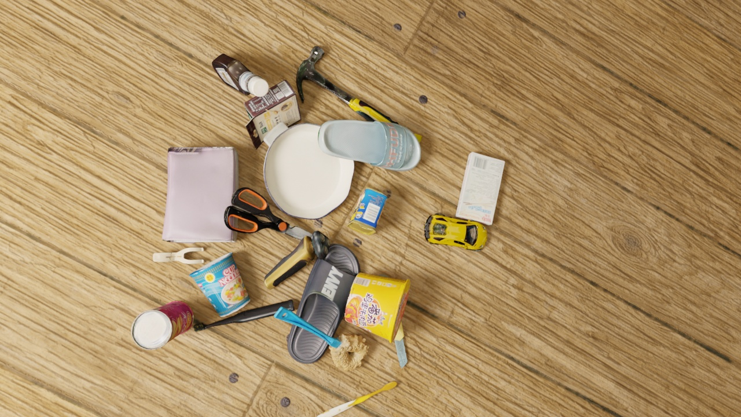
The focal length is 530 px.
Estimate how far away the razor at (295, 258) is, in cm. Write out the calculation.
Opposite edges: (264, 276), (328, 239)
Actual size parallel to the image plane ~ 15.9 cm
Size in pixels = sqrt((328 - 264)**2 + (276 - 239)**2) = 74 px
Depth = focal length * actual size / size in pixels = 530 * 15.9 / 74 = 113.9 cm
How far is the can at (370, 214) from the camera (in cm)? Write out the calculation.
Opposite edges: (375, 190), (360, 232)
Actual size parallel to the image plane ~ 9.9 cm
Size in pixels = sqrt((375 - 360)**2 + (232 - 190)**2) = 45 px
Depth = focal length * actual size / size in pixels = 530 * 9.9 / 45 = 116.6 cm
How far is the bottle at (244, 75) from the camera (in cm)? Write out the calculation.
Opposite edges: (214, 59), (264, 95)
Actual size parallel to the image plane ~ 12.8 cm
Size in pixels = sqrt((264 - 214)**2 + (95 - 59)**2) = 62 px
Depth = focal length * actual size / size in pixels = 530 * 12.8 / 62 = 109.4 cm
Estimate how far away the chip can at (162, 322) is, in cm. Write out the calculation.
Opposite edges: (134, 340), (189, 307)
Actual size parallel to the image plane ~ 12.4 cm
Size in pixels = sqrt((189 - 134)**2 + (340 - 307)**2) = 64 px
Depth = focal length * actual size / size in pixels = 530 * 12.4 / 64 = 102.7 cm
